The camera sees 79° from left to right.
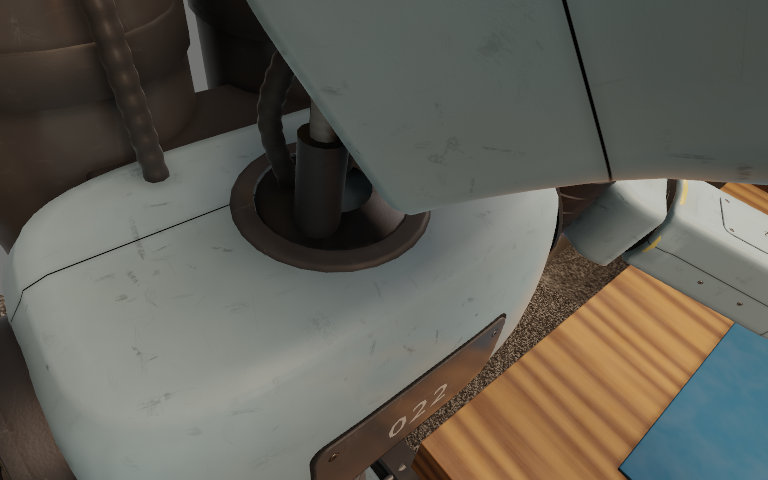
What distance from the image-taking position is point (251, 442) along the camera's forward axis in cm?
17.8

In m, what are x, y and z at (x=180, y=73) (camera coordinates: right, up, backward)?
(-0.116, 0.095, -0.267)

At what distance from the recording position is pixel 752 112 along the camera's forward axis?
9.7 cm

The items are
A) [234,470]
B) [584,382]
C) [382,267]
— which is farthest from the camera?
[584,382]

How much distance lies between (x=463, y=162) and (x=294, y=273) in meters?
0.092

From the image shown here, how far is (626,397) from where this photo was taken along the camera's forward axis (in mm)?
750

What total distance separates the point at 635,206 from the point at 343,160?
0.893 feet

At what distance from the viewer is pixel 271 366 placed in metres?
0.175

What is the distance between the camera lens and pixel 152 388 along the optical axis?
163 mm

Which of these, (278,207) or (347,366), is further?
(278,207)

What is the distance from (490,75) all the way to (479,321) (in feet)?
0.528

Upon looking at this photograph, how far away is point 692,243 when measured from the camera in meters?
0.378

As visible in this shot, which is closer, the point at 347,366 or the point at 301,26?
the point at 301,26

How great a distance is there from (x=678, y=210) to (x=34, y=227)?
425mm

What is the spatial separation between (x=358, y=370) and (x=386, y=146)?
0.318 ft

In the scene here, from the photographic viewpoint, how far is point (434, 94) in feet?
0.441

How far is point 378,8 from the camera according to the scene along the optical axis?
4.73 inches

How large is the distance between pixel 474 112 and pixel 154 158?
0.164 metres

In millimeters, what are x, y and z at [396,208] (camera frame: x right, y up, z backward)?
(5, 12, -181)

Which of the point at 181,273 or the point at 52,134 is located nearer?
the point at 181,273

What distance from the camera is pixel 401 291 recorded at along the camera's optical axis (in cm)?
20.6

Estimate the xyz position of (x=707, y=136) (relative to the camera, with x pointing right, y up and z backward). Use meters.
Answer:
(0.075, 0.024, -0.108)

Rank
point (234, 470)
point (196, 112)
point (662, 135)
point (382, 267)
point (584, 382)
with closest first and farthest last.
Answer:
1. point (662, 135)
2. point (234, 470)
3. point (382, 267)
4. point (196, 112)
5. point (584, 382)
